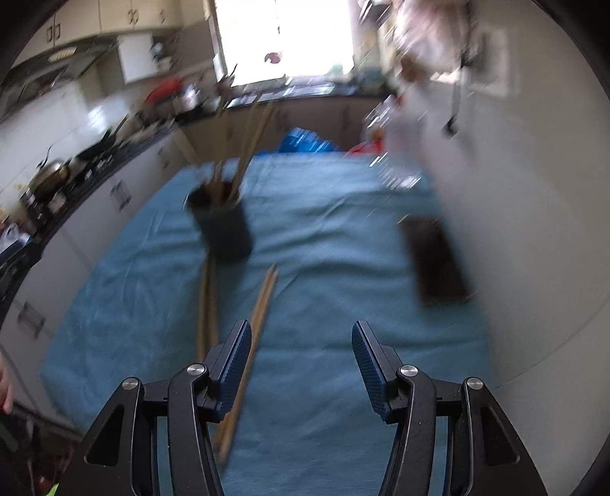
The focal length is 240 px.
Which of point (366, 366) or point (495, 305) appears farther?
point (495, 305)

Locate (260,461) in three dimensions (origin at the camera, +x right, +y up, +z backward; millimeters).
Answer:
(-37, -183, -157)

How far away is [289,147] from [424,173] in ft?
2.008

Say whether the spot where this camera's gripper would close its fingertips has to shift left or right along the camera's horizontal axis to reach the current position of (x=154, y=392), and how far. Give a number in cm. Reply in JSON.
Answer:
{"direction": "left", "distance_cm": 5.4}

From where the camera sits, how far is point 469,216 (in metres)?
0.468

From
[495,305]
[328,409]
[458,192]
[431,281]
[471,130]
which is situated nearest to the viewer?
[328,409]

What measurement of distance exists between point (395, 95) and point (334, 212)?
1.216m

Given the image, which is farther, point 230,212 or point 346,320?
point 230,212

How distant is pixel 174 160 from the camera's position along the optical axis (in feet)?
4.303

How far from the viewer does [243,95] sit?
150.8 cm

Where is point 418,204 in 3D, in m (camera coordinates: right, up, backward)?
(0.217, 0.109, -0.383)

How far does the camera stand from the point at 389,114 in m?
0.363

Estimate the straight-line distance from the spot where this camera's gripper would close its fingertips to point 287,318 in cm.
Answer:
13.8

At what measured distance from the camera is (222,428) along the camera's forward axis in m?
0.178

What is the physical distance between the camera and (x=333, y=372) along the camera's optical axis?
21.4 cm

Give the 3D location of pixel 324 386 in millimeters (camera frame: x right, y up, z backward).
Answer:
(23, -119, -205)

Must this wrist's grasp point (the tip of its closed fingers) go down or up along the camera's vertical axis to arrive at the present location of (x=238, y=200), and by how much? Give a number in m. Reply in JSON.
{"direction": "up", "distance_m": 0.116}

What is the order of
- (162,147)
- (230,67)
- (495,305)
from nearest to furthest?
(495,305), (162,147), (230,67)

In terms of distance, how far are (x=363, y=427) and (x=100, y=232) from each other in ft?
4.148

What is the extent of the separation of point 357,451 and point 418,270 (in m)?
0.228

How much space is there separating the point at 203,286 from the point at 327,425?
234 mm

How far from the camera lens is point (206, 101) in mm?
1394

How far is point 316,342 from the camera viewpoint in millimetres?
241

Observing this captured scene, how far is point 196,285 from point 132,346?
0.441ft

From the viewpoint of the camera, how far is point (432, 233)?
1.043ft

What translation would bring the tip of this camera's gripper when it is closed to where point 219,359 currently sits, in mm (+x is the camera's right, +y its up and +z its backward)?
(-34, -2, 45)

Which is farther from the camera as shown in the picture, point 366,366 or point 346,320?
point 346,320
